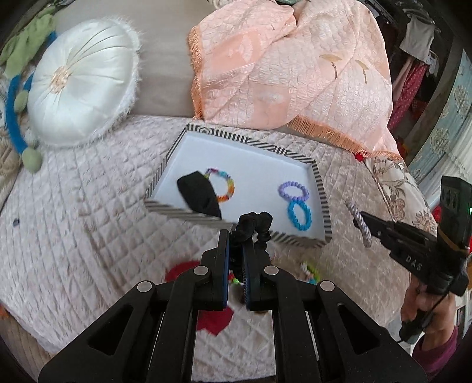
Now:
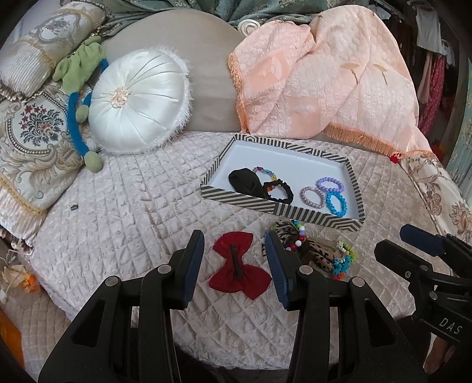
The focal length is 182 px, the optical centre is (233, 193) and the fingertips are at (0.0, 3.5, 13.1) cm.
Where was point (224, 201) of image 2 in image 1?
[172, 216]
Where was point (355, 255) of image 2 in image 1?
[319, 276]
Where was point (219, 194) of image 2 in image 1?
[166, 209]
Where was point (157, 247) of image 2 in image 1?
[104, 280]
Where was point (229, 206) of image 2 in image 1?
[179, 222]
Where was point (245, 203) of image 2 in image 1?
[197, 220]
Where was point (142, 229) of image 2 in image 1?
[84, 254]
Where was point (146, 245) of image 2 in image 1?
[92, 275]
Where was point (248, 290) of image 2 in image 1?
[210, 325]
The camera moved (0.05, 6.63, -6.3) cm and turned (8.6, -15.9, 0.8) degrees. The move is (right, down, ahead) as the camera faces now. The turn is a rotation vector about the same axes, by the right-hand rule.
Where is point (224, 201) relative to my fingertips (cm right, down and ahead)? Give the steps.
Match in image 1: (172, 216)
Lens distortion: small
Without the rotation = (172, 216) rotated by (-8.6, 15.9, -0.8) degrees = (224, 243)
Parallax in y = 243 - 201 = 42 px
Pixels from centre = 243 - 193 = 50 px
Depth = (focal length * move down - pixels from centre * move ahead) / parallax = (182 * 6.63 - 50 * (-6.3)) / 42 = (1206.66 - (-315)) / 42 = 1521.66 / 42 = 36.2 cm
Right of the camera = (x - centre x) * depth / focal length = (224 - 233) * 36.2 / 182 = -1.8 cm
Down from the camera = (y - centre y) * depth / focal length = (201 - 193) * 36.2 / 182 = 1.6 cm
Offset = (right, down, depth) - fingertips = (-1.8, 1.6, 36.2) - (0.0, 3.5, 13.1) = (-1.8, -1.9, 23.1) cm
Would the fingertips close on that exact spot? no
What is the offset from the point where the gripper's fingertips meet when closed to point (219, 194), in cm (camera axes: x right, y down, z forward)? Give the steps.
Match in image 1: (166, 209)
Lens distortion: small
Without the rotation = (166, 209) rotated by (-8.6, 15.9, -0.8) degrees = (219, 236)
Parallax in y = 236 - 194 = 42 px
Pixels from centre = 236 - 193 = 43 px
Depth = (focal length * move down - pixels from centre * move ahead) / parallax = (182 * 6.63 - 43 * (-6.3)) / 42 = (1206.66 - (-270.9)) / 42 = 1477.56 / 42 = 35.2 cm
Right of the camera = (x - centre x) * depth / focal length = (219 - 233) * 35.2 / 182 = -2.7 cm
Down from the camera = (y - centre y) * depth / focal length = (194 - 193) * 35.2 / 182 = 0.2 cm
Offset = (right, down, depth) - fingertips = (-2.7, 0.2, 35.2) - (0.0, 3.5, 13.1) = (-2.7, -3.3, 22.1) cm
Would the fingertips close on that exact spot? no
